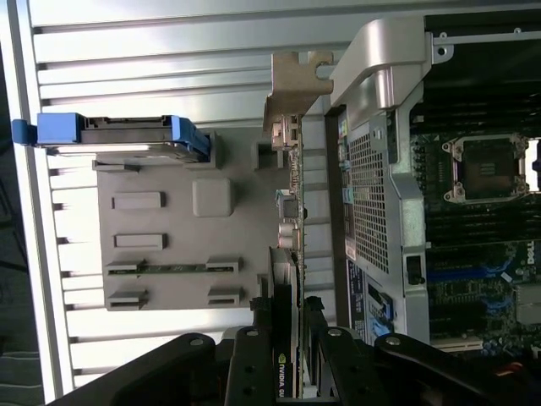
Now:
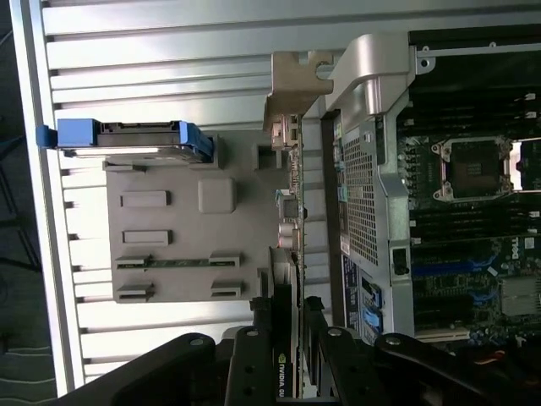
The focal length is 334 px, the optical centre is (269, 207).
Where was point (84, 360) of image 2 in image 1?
[74, 371]
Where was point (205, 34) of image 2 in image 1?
[202, 25]
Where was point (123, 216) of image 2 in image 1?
[115, 218]
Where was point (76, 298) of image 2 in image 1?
[65, 305]
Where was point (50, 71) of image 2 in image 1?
[37, 65]
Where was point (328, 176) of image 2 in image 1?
[332, 176]
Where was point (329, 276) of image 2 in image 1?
[333, 281]
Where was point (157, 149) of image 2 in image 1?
[147, 146]
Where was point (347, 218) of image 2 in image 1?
[353, 221]
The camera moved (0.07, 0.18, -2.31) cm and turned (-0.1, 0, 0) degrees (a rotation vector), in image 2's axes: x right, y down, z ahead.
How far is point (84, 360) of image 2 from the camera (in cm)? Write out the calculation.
Same point in image 1: (74, 371)
Lens distortion: small
With the camera's turn undone = (74, 371) rotated by (0.1, 0, 0) degrees = (74, 370)
Parallax in x = 74 − 84 = -10 px
Pixels from centre = 74 − 269 = -195 px
Depth = (focal length × move right − pixels from centre × move ahead) / parallax = (334 × 0.07 − (-195) × (-2.31)) / (-10) = (23.38 − 450.45) / (-10) = -427.07 / (-10) = 42.7 cm
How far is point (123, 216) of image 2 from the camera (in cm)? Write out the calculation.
Same point in image 1: (115, 218)
Lens distortion: small
With the camera's turn undone = (115, 218) rotated by (0.1, 0, 0) degrees = (115, 217)
Parallax in x = 115 − 123 = -8 px, too small to triangulate
Depth by eye ≈ 40.1 cm
